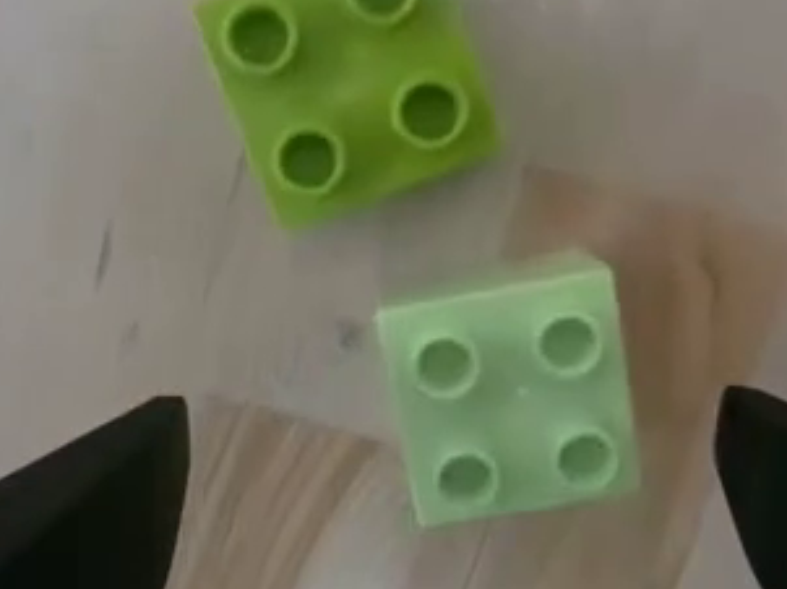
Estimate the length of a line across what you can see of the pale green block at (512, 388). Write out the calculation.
Actual size ≈ 3.1 cm
Edge pixels: (395, 414), (625, 365)
Size in pixels = √((625 - 395)² + (414 - 365)²) = 235 px
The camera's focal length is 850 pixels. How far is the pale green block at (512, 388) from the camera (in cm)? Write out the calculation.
Depth = focal length · actual size / size in pixels = 850 · 3.1 / 235 = 11.2 cm
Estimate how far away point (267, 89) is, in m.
0.11
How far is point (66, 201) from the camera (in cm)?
13.0
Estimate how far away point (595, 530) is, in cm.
13.8
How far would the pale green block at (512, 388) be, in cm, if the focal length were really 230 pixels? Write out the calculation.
Depth = focal length · actual size / size in pixels = 230 · 3.1 / 235 = 3.0 cm
